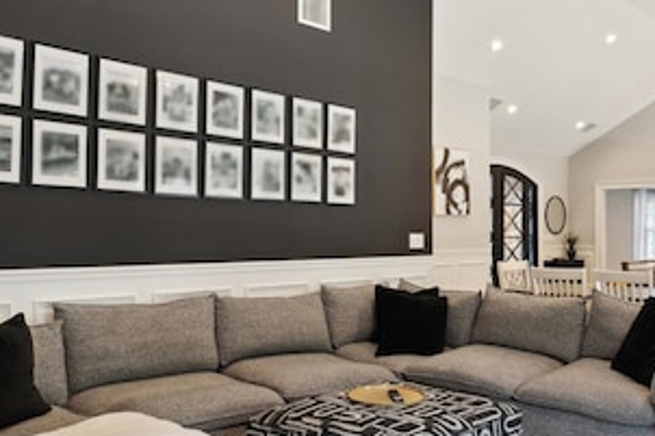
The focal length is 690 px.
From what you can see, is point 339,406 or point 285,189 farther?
point 285,189

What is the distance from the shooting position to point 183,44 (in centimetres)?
460

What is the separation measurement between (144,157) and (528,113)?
6344 mm

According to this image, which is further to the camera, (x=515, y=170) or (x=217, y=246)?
(x=515, y=170)

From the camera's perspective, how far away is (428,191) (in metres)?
6.13

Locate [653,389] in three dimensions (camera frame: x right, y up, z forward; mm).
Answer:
(1594, -843, 3155)

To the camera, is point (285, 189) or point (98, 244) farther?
point (285, 189)

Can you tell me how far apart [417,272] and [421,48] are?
1971 mm

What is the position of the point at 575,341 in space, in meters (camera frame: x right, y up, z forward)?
(1.55, -0.78, 4.13)

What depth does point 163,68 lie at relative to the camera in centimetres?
451

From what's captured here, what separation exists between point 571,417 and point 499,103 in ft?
19.1

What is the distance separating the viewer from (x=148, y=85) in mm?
4430

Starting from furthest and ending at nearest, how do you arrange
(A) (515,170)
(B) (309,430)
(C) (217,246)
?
(A) (515,170) → (C) (217,246) → (B) (309,430)

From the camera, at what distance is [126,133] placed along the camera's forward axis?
4337 millimetres

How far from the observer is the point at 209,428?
3509 millimetres

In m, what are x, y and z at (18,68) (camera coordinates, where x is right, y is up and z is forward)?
(-1.54, 0.77, 3.94)

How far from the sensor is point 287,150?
5099 mm

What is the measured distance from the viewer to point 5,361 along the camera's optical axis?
10.5 ft

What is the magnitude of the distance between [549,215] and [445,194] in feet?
14.4

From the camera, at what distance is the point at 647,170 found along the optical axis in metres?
10.6

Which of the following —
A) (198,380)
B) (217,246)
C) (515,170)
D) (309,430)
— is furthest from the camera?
(515,170)

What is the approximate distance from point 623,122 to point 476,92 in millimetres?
4414

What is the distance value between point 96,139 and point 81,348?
1.19 metres
